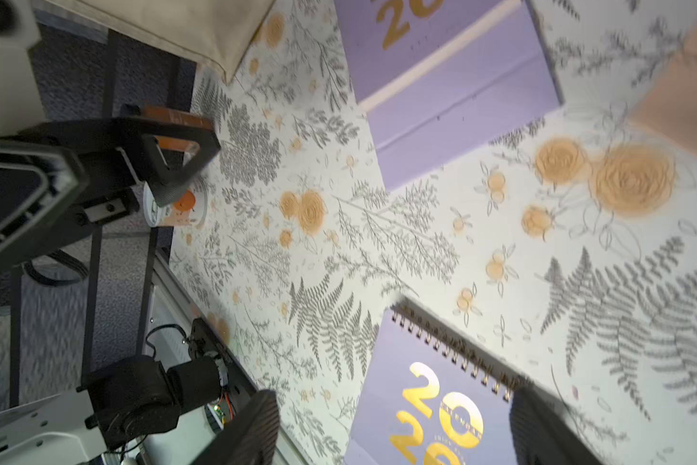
(1) Which horizontal and vertical shift centers the end effector on the back lavender calendar at (431, 452)?
(A) right by 3.3 cm, up by 18.7 cm
(B) left by 3.3 cm, up by 18.7 cm
(C) right by 3.3 cm, down by 18.7 cm
(D) left by 3.3 cm, down by 18.7 cm
Solution: (C)
(2) By how much should the gripper move forward to bring its tips level with the back lavender calendar at (431, 452)?
(A) 19.9 cm
(B) 41.8 cm
(C) 87.5 cm
(D) 9.5 cm
Solution: (D)
